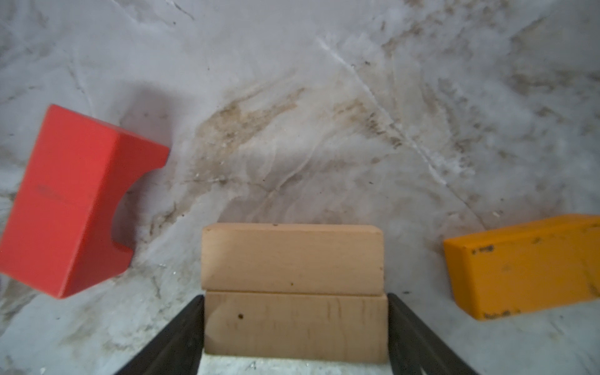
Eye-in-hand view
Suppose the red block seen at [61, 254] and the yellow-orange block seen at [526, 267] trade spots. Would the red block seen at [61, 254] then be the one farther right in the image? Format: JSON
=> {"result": "yes"}
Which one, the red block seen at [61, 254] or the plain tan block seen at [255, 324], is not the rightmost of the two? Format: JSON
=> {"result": "the red block"}
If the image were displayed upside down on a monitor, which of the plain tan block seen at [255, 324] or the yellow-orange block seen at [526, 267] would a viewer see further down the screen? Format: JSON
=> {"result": "the yellow-orange block"}
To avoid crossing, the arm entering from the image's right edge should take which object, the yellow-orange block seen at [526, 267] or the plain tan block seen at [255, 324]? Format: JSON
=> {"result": "the yellow-orange block"}
